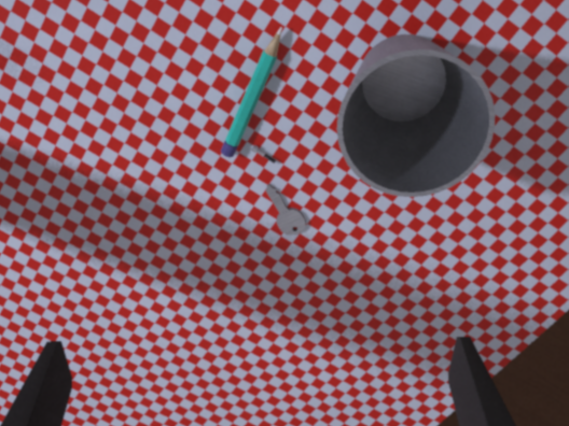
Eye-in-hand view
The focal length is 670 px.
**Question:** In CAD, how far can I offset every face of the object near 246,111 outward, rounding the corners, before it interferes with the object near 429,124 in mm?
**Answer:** 53 millimeters

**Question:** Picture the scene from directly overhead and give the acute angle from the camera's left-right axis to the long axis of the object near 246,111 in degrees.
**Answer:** 66°

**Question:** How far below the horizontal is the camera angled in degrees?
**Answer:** 61°

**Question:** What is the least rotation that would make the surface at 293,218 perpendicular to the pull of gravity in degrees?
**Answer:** 0°

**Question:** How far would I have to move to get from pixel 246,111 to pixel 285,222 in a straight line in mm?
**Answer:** 92 millimeters

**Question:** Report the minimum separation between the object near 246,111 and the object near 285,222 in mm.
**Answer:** 33 millimeters

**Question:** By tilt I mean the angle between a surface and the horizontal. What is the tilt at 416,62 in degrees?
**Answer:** 0°

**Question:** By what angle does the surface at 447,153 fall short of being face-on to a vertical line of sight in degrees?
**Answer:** 81°

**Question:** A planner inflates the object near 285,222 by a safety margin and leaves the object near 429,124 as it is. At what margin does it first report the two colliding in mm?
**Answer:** 87 millimeters

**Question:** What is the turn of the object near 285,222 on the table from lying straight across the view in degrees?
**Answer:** 61°

